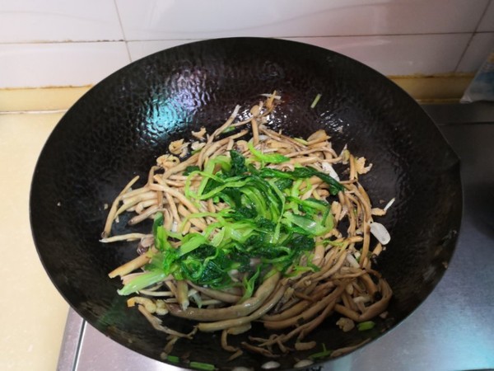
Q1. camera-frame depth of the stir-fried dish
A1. around 0.505 metres

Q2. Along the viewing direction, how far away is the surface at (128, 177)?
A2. around 0.544 metres

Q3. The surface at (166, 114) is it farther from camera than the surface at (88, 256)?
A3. yep

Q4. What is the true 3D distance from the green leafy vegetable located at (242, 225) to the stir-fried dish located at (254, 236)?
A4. around 0.013 metres

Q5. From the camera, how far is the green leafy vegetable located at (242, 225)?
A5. around 0.508 metres

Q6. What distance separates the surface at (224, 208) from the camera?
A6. around 0.528 metres

